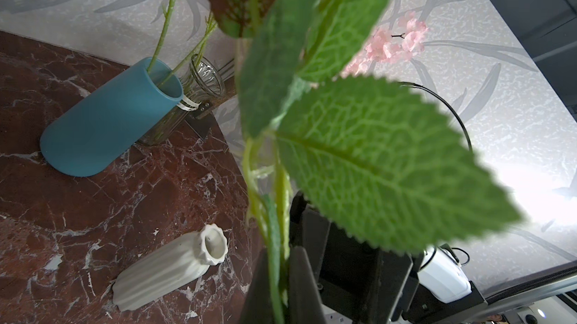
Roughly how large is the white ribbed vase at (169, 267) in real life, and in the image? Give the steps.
Real size ~ 18.6 cm
Opposite edges: (113, 300), (224, 236)
Size in the image = sqrt((224 - 113)**2 + (300 - 236)**2) = 128 px
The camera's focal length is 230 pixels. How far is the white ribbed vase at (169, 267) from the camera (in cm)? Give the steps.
Depth = focal length * real size / size in the image = 230 * 18.6 / 128 = 33.4 cm
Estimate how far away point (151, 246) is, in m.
0.435
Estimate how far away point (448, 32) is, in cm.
72.4
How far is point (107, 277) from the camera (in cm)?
35.3
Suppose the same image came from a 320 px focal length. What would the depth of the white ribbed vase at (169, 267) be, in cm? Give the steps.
Depth = focal length * real size / size in the image = 320 * 18.6 / 128 = 46.5 cm
